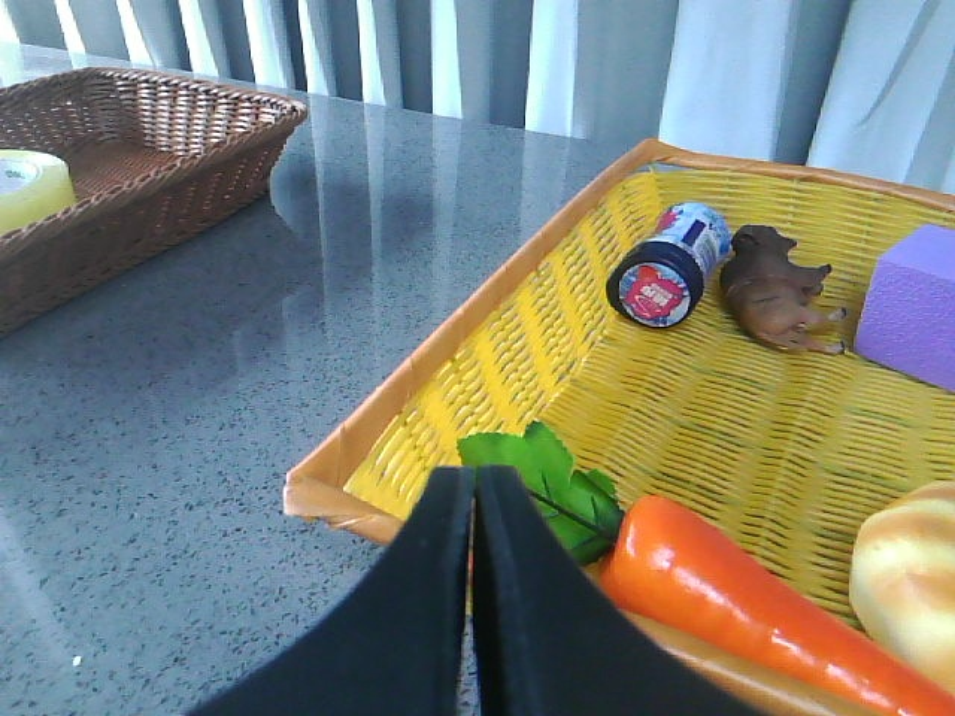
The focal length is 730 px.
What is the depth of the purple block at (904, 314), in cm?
37.6
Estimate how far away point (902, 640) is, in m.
0.238
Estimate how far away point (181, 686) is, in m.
0.253
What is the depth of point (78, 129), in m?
0.642
